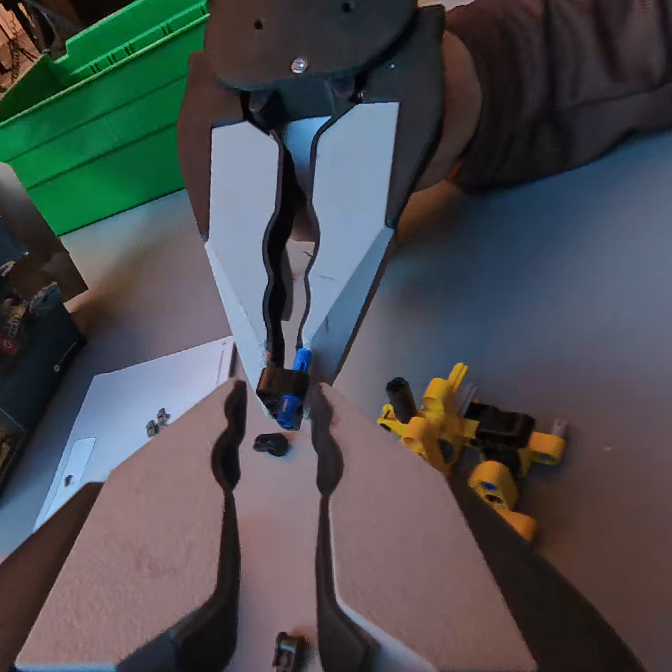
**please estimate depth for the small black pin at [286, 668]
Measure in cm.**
14.6 centimeters.

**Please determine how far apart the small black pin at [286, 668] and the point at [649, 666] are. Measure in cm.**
10.3 centimeters.

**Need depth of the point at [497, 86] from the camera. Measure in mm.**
275 millimeters.

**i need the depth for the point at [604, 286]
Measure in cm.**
23.2 centimeters.

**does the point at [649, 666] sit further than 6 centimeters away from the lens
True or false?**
True.

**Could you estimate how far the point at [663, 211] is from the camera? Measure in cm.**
25.3 centimeters.

